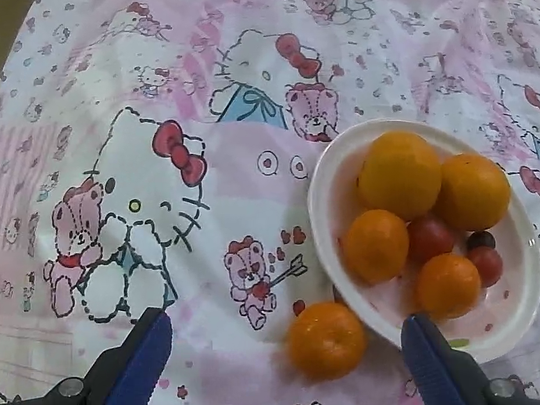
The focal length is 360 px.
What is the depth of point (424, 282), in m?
0.207
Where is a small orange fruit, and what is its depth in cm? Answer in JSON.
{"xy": [326, 341], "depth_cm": 17.3}
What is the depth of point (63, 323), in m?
0.157
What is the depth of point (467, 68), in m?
0.361
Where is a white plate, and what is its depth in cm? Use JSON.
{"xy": [494, 326], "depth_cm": 21.2}
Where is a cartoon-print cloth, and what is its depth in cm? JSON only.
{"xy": [188, 61], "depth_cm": 26.0}
